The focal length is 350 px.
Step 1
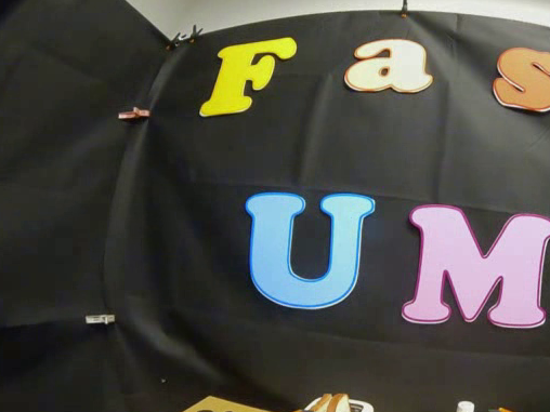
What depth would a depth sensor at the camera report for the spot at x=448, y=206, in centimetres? 73.1 cm
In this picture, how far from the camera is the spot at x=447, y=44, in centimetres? 80.2 cm
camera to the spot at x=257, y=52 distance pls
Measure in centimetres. 103.5 cm
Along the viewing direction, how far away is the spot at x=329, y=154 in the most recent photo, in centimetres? 86.5 cm
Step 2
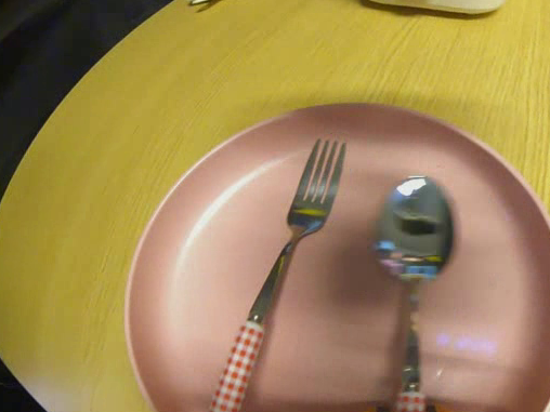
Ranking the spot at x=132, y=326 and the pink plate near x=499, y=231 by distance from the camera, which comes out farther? The spot at x=132, y=326
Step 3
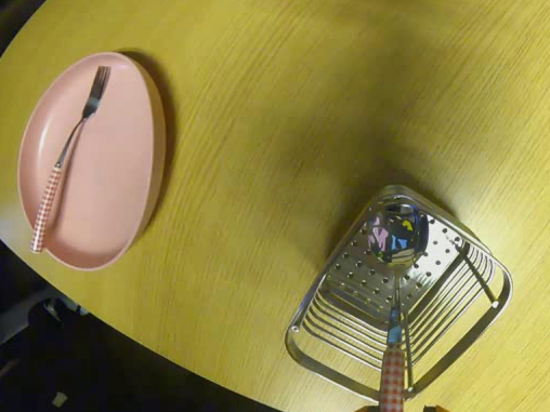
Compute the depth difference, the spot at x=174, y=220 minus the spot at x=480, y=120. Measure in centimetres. 9.2 cm
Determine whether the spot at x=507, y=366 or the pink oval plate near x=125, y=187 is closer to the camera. The spot at x=507, y=366
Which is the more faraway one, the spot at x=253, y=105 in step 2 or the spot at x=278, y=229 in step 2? The spot at x=253, y=105 in step 2
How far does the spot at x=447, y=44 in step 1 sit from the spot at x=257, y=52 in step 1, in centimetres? 55.6 cm
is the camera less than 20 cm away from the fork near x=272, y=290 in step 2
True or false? True
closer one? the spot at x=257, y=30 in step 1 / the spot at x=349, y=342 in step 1 The spot at x=349, y=342 in step 1
